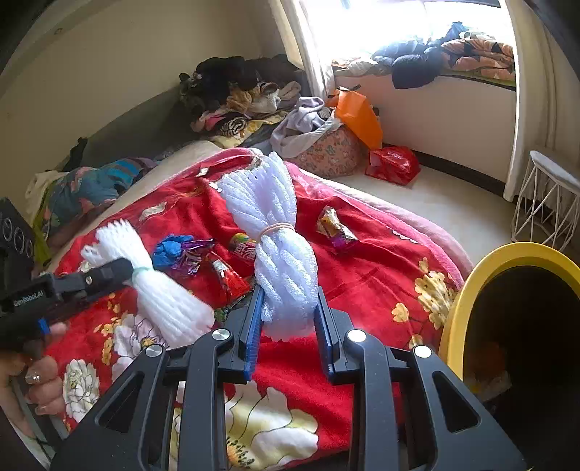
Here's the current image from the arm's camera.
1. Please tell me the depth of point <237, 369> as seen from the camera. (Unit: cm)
6.3 centimeters.
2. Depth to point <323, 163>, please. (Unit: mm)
1353 millimeters.
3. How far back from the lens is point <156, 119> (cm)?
161.1 centimeters.
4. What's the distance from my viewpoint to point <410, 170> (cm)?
117.3 centimeters.
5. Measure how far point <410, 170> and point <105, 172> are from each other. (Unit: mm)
2000 millimeters.
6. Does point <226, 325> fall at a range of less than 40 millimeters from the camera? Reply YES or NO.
NO.
